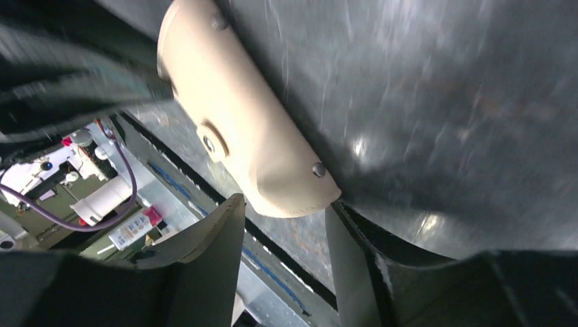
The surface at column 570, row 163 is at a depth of 0.069 metres.
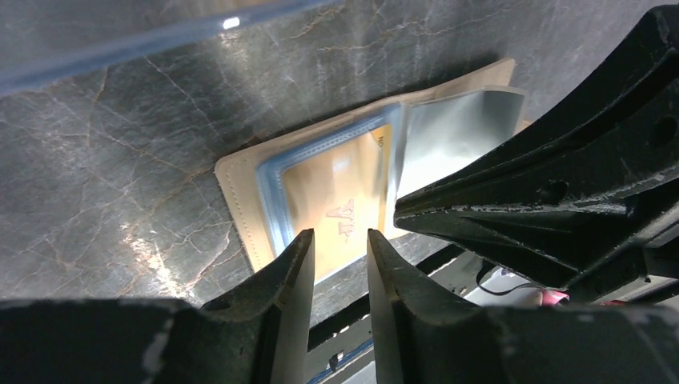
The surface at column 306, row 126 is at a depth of 0.140 metres.
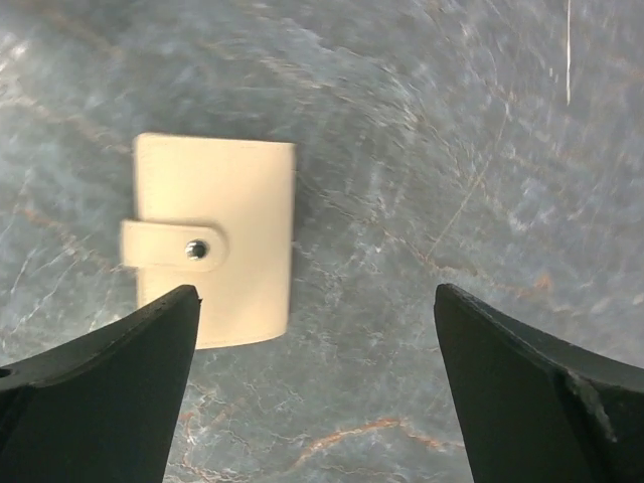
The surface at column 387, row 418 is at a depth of 0.301 metres.
